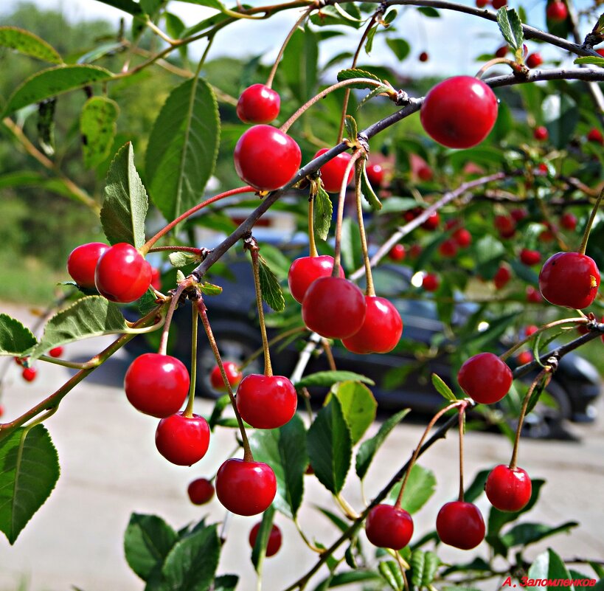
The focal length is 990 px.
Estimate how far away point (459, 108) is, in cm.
22.7
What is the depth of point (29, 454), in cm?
25.5
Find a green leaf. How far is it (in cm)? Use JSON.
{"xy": [184, 147], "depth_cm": 34.1}
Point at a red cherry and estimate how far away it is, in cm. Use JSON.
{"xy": [459, 112], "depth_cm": 22.7}
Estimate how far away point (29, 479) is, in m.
0.259
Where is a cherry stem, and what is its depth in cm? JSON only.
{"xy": [224, 377], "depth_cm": 24.3}
